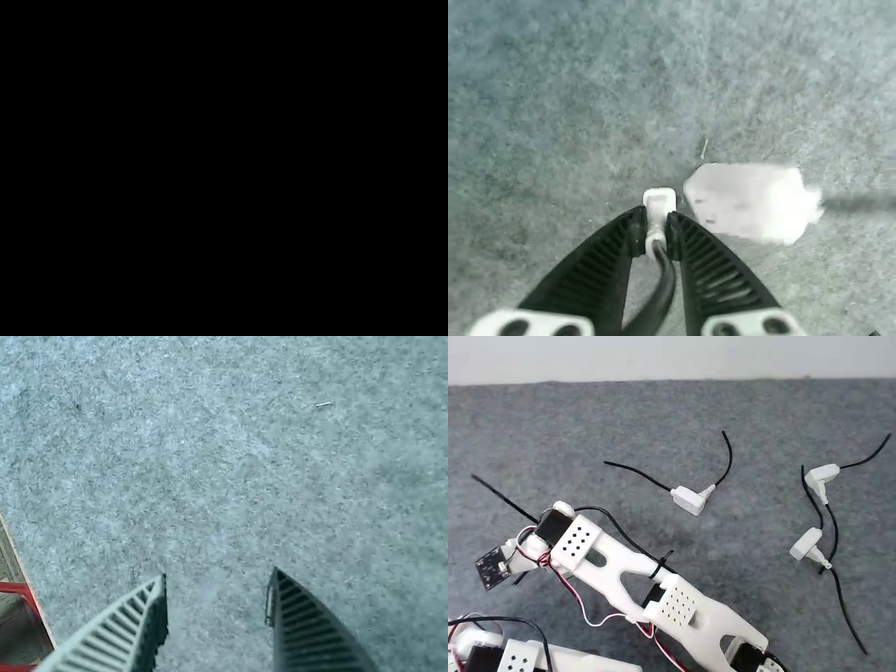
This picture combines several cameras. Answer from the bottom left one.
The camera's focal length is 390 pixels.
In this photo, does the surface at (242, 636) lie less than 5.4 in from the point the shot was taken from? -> No
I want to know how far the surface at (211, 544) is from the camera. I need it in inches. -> Its depth is about 8.3 in.
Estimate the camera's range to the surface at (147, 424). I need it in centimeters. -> The camera is 24.3 cm from the surface at (147, 424).
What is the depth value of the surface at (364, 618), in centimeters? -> 18.7 cm from the camera.
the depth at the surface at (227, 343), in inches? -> Roughly 9.9 in.
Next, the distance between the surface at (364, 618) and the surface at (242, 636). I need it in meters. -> My estimate is 0.060 m.
